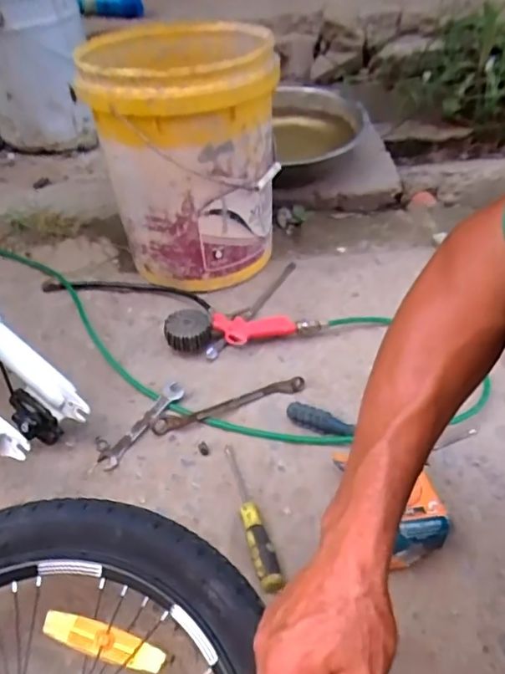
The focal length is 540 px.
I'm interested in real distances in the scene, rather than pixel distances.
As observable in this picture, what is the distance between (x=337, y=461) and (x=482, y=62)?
1.337 metres

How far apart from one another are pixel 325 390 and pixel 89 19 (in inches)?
57.69

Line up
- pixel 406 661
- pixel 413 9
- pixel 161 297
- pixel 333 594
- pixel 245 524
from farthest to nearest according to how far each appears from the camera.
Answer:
pixel 413 9 > pixel 161 297 > pixel 245 524 > pixel 406 661 > pixel 333 594

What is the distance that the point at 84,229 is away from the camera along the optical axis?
3.927ft

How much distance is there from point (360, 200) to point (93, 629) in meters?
0.985

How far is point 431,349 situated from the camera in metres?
0.363

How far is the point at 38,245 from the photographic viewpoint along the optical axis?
44.10 inches

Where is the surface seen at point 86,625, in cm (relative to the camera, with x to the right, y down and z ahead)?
(-14.5, 25.3, 47.1)

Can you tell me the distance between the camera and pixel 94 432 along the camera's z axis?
76.2 centimetres

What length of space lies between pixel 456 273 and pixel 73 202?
1093 mm

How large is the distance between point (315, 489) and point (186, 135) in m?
0.520

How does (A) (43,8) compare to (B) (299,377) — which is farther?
(A) (43,8)

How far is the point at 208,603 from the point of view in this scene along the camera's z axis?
1.529 ft

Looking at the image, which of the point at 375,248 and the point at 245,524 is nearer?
the point at 245,524

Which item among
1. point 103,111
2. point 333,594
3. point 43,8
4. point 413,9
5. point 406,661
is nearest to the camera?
point 333,594

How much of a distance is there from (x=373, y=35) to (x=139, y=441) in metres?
1.433

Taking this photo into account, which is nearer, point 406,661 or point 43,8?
point 406,661

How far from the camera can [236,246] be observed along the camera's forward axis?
93.2 cm

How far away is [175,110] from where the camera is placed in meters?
0.742

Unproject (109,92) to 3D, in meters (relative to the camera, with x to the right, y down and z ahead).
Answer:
(-0.200, -0.342, 0.751)

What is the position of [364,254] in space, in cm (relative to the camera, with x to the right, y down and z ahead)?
(21.8, -15.9, 104.1)

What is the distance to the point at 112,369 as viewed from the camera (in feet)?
2.740

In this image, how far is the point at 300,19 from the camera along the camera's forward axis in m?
1.583
